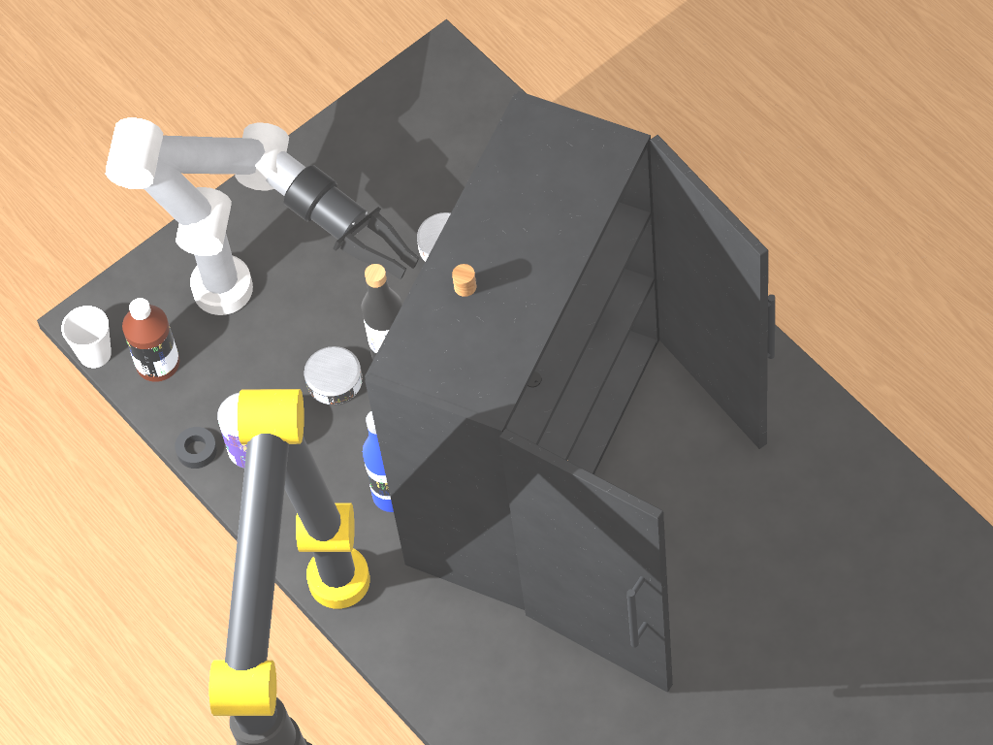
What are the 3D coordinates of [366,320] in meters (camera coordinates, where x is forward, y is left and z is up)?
(4.650, 0.192, 0.076)

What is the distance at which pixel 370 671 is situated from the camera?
4511 mm

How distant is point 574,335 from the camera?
433.2 cm

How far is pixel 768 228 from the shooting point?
5722 millimetres

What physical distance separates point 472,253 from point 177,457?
724mm

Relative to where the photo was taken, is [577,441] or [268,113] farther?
[268,113]

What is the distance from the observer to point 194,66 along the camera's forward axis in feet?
19.646

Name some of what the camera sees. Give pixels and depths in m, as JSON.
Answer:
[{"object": "bottle", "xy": [150, 340], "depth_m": 4.670}, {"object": "can", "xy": [333, 375], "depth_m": 4.714}]

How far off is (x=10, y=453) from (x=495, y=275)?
1.688 metres

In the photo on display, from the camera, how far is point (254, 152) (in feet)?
15.432

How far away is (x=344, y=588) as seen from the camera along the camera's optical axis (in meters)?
4.540

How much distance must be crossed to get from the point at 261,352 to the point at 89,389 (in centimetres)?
95.2

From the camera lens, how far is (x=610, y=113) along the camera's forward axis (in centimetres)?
586.9

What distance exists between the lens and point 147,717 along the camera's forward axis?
5335 millimetres

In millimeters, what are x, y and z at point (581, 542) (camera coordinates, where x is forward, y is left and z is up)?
(4193, -113, -226)

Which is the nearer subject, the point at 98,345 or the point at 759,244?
the point at 759,244

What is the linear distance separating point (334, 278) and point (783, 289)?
1.119 metres

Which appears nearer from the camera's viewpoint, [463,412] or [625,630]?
[463,412]
